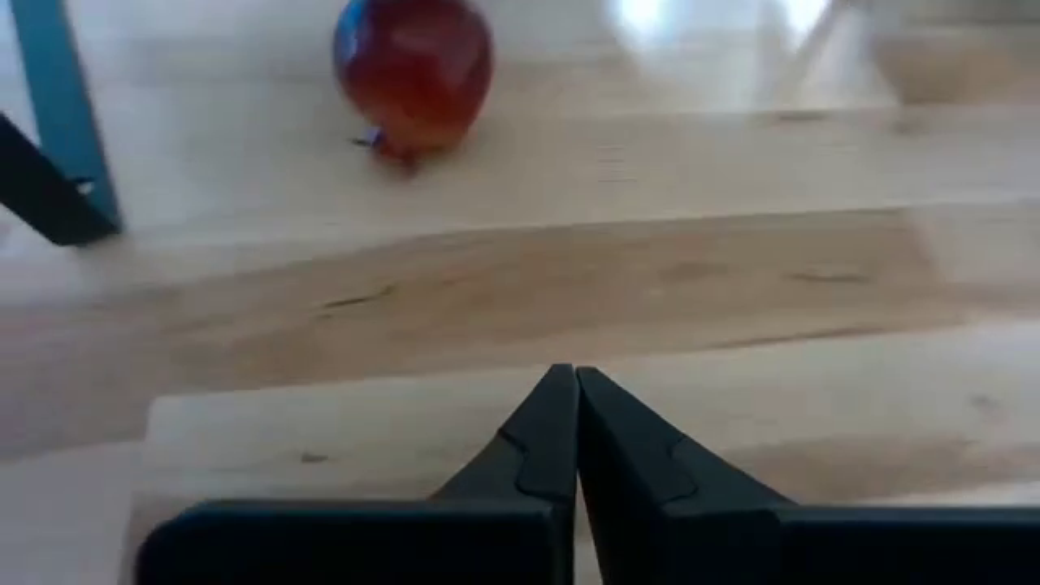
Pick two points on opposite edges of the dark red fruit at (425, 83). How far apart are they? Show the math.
Real span ≈ 4.3 cm
Opposite edges: (338, 83), (489, 83)
Span in pixels = 489 − 338 = 151 px
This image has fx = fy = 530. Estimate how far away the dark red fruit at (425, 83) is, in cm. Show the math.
Depth = focal length × real span / span in pixels = 530 × 4.3 / 151 = 15.1 cm
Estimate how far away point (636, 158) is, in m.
0.179
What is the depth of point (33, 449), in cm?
12.7
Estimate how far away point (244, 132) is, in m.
0.171
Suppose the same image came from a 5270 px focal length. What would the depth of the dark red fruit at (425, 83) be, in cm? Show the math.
Depth = focal length × real span / span in pixels = 5270 × 4.3 / 151 = 150.1 cm
